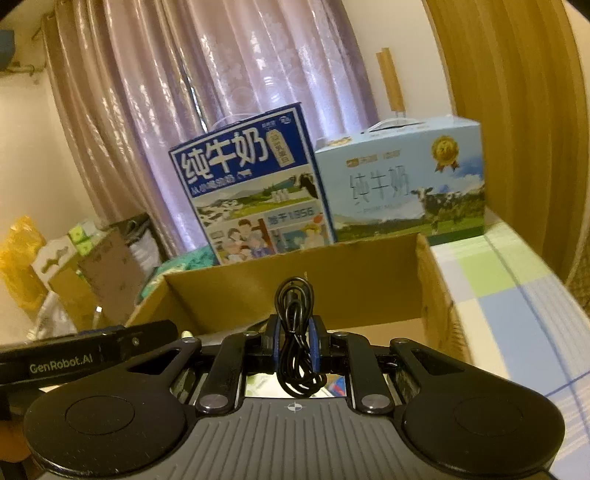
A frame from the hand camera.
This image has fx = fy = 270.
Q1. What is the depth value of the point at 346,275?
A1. 303 millimetres

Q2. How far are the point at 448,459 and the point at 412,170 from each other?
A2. 410 millimetres

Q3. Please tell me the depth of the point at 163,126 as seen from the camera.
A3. 1240 millimetres

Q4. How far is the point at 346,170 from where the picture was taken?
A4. 393 millimetres

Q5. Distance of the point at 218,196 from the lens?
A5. 435 millimetres

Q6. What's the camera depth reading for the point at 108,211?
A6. 1565 millimetres

